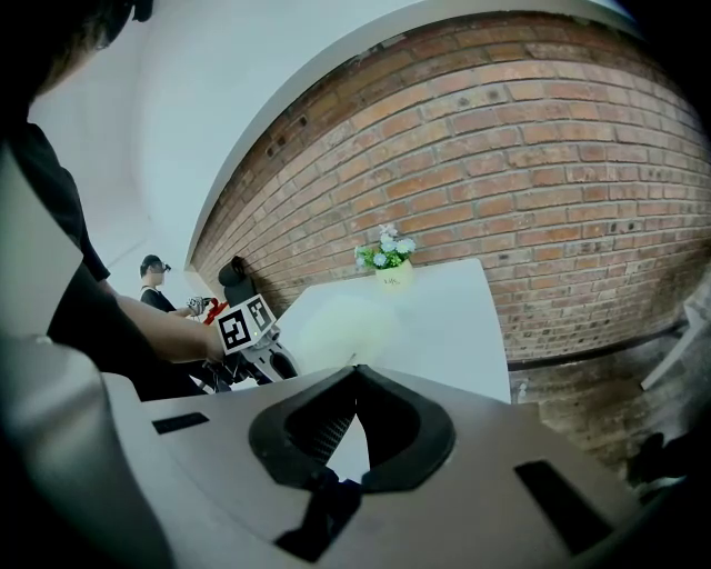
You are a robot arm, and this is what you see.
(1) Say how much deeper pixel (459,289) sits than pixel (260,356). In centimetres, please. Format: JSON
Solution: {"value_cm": 16.6}
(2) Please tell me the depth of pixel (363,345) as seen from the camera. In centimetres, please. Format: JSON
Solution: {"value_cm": 41.3}
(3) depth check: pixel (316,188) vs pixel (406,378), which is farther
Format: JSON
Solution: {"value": "pixel (316,188)"}
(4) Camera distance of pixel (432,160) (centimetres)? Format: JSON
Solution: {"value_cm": 38.5}
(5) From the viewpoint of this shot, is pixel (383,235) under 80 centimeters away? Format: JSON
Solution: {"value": true}
